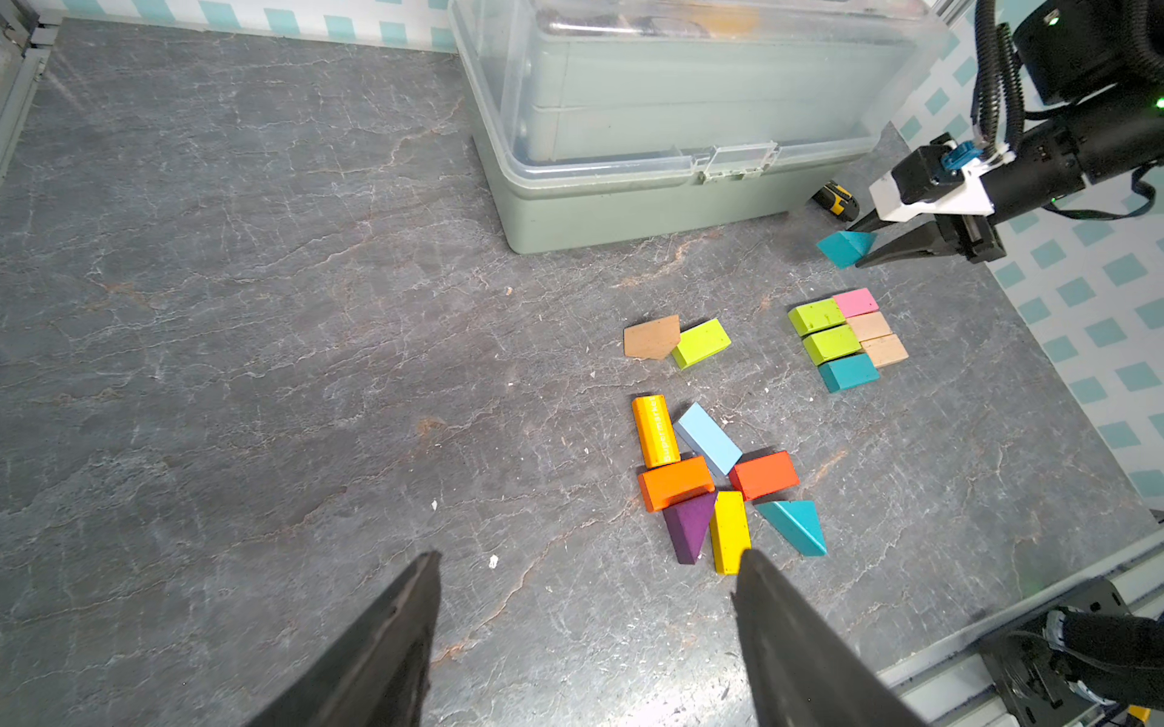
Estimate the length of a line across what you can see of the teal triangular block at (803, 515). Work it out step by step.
True size ≈ 3.7 cm
Edge pixels: (783, 536), (815, 504)
Size in pixels = √((815 - 783)² + (536 - 504)²) = 45 px
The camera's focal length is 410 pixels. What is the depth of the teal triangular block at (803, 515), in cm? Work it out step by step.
Distance = focal length × true size / size in pixels = 410 × 3.7 / 45 = 33.7 cm
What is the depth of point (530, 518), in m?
0.320
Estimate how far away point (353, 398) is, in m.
0.325
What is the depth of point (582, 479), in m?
0.341
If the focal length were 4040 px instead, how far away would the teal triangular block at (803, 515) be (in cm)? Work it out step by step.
Distance = focal length × true size / size in pixels = 4040 × 3.7 / 45 = 332.2 cm
